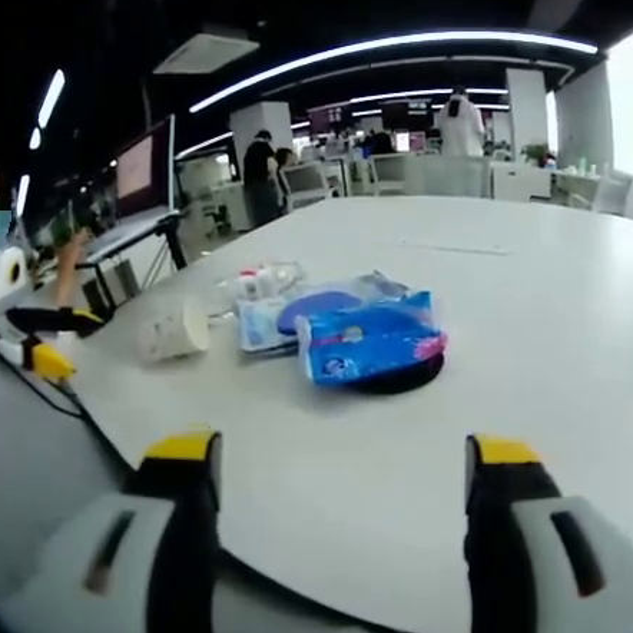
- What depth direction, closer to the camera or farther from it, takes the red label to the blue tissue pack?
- Closer
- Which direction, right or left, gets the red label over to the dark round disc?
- Right
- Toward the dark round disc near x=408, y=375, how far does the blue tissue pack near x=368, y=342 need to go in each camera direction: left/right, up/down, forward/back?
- Right 0.035 metres, then down 0.029 metres, then back 0.016 metres
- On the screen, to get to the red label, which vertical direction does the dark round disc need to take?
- Up
